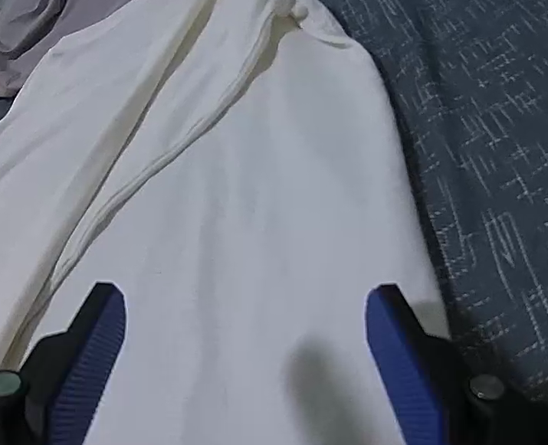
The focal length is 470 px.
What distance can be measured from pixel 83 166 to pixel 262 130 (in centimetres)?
15.1

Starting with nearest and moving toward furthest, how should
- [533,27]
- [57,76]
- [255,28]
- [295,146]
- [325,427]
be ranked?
[325,427], [533,27], [295,146], [255,28], [57,76]

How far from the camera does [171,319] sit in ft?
0.614

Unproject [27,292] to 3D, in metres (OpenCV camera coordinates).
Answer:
(-0.155, 0.048, 0.268)

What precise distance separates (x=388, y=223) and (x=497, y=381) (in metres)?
0.075

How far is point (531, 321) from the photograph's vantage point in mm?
107

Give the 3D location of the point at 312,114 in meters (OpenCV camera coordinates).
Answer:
(0.017, -0.046, 0.199)

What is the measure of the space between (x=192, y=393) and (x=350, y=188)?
9.2 centimetres

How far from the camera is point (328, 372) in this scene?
0.444 ft

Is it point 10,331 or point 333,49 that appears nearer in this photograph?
point 333,49

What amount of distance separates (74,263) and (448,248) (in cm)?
20.5

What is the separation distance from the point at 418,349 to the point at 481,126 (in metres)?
0.093

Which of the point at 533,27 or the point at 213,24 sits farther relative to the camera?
the point at 213,24

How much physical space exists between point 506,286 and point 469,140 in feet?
0.185

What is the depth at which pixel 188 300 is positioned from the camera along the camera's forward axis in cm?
18.6

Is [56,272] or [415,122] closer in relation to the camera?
[415,122]

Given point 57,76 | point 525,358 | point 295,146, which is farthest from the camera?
point 57,76

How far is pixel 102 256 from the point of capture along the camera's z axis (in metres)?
0.240

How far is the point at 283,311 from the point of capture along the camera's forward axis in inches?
6.22

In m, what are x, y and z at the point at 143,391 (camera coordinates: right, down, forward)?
(-0.050, 0.068, 0.174)

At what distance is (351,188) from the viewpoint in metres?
0.165

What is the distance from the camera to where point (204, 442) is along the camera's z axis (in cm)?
14.5

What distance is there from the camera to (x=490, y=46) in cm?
16.1
